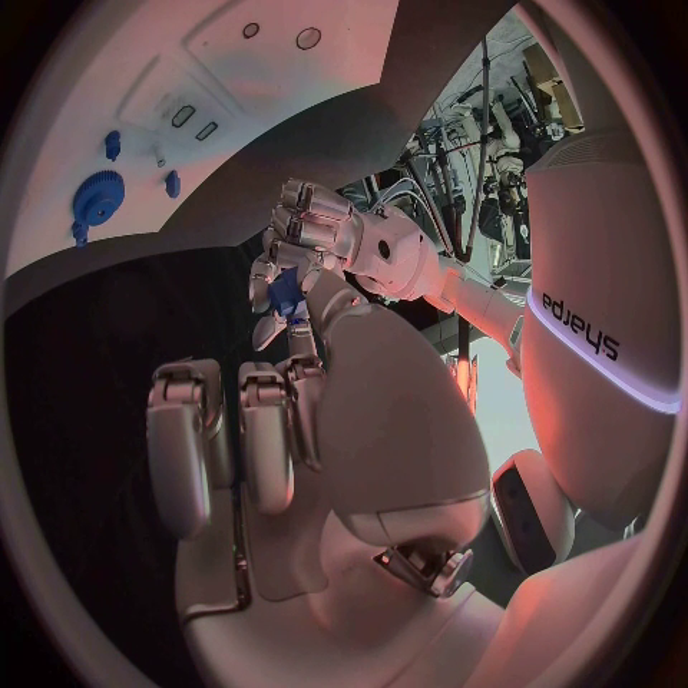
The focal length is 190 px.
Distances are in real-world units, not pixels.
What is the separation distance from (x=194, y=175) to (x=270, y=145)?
115 millimetres

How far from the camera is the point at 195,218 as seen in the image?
0.947 feet

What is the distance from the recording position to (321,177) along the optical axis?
431 mm

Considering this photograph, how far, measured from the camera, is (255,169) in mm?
263

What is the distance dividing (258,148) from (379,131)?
23.6 cm

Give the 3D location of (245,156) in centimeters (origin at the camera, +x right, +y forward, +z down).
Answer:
(-13.9, 21.5, -22.1)

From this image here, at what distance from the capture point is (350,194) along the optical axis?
1.61 meters

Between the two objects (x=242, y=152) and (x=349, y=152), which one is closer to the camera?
(x=242, y=152)

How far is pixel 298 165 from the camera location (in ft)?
1.06

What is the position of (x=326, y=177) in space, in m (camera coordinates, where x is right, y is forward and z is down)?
(-0.036, 0.440, -0.353)

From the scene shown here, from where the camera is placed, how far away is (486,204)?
186.0 centimetres

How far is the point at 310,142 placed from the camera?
25.8 cm

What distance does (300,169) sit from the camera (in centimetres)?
34.3

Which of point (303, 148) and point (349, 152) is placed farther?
point (349, 152)

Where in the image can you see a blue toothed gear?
(96, 194)

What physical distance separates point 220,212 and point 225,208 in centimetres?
1.7

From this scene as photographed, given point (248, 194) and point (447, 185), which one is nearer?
point (248, 194)

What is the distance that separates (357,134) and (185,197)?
0.31 meters
